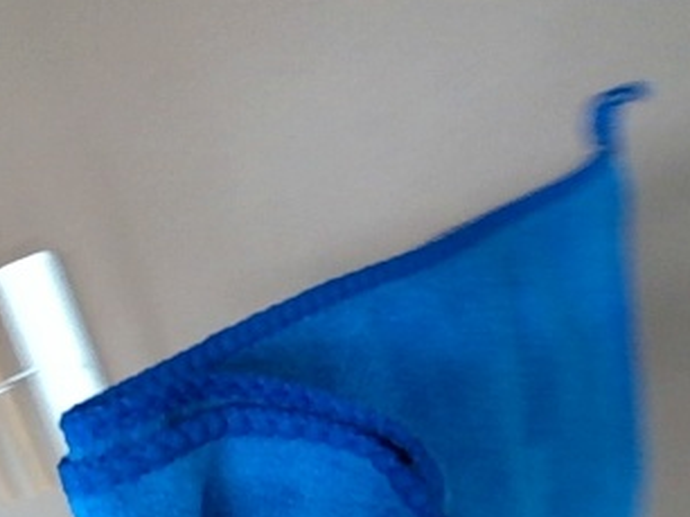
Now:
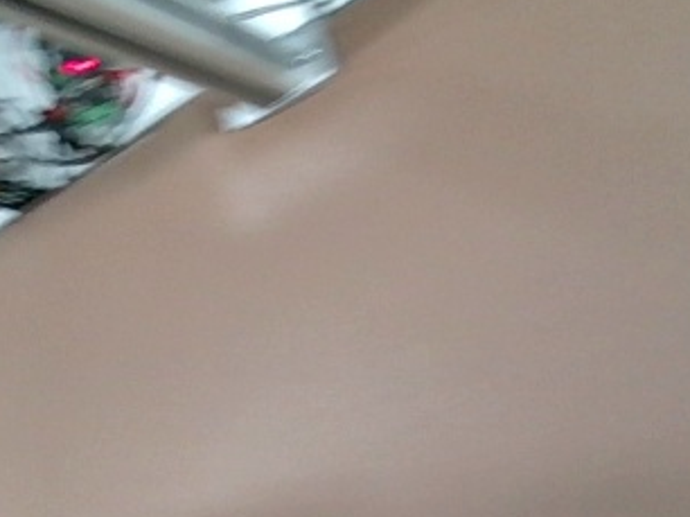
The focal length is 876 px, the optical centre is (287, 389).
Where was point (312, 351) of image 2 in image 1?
out of view
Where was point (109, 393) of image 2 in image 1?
out of view
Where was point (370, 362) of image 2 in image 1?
out of view
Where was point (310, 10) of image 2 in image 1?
out of view
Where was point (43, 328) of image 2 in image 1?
out of view
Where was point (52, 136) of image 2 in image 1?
out of view
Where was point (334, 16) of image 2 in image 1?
out of view
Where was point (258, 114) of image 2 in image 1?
out of view
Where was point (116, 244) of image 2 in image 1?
out of view
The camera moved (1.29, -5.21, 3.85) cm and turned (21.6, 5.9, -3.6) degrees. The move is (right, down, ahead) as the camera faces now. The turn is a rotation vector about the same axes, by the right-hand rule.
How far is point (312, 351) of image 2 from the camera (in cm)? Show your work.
In image 1: out of view, so can't triangulate
Depth ≈ 59.3 cm
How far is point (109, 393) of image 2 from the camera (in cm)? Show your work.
In image 1: out of view, so can't triangulate
Depth ≈ 70.5 cm
